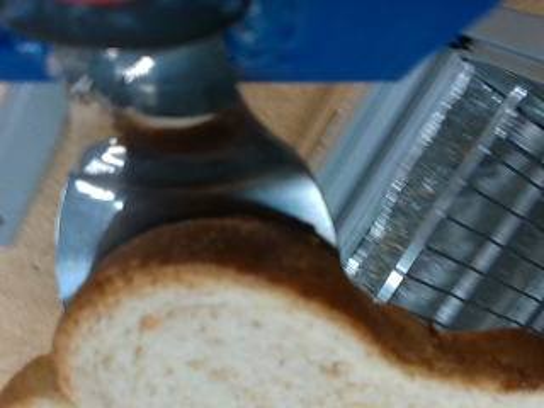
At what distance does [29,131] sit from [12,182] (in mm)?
34

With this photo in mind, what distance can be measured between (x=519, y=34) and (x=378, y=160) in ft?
0.31

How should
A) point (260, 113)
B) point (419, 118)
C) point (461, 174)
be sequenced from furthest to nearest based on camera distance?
point (260, 113)
point (419, 118)
point (461, 174)

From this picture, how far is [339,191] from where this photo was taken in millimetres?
305

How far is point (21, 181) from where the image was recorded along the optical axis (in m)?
0.31

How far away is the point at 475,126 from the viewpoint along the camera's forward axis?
0.31 m

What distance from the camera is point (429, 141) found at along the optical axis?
29.2cm

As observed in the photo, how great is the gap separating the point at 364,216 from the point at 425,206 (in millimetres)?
46

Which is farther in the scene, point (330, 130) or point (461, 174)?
point (330, 130)

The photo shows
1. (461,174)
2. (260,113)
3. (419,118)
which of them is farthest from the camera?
(260,113)

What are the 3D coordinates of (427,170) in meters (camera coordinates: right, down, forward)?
(0.088, -0.019, 0.312)

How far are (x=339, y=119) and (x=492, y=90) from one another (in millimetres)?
90

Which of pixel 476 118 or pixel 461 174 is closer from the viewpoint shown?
pixel 461 174

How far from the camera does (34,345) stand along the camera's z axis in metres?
0.36

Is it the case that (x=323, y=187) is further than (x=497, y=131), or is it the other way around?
(x=323, y=187)

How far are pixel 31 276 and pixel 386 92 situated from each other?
0.25 meters

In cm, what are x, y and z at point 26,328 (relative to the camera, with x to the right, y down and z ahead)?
(-17.2, 8.6, 35.5)

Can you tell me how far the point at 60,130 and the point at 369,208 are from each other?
0.614ft

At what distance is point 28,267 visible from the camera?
33.7 cm

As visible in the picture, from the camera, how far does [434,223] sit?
258mm

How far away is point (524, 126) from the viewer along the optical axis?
0.31 m

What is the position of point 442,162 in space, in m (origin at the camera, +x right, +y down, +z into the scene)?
(0.098, -0.024, 0.316)

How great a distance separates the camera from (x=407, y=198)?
12.29 inches
